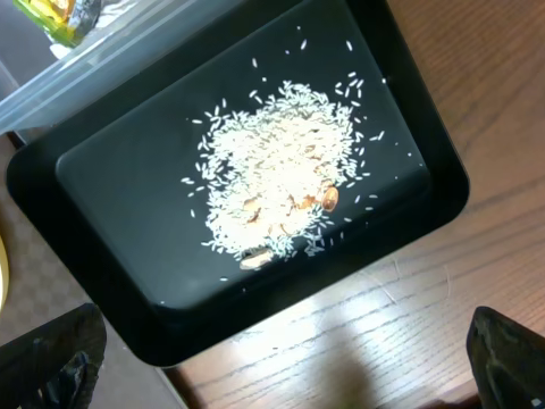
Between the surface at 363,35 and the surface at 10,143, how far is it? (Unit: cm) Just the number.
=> 27.0
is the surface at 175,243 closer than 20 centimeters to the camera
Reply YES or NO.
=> NO
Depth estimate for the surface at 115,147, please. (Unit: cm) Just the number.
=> 27.7
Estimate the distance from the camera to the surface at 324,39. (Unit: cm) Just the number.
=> 25.5
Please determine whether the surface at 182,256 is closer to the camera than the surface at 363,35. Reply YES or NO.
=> NO
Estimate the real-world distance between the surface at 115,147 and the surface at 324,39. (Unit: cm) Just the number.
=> 17.1
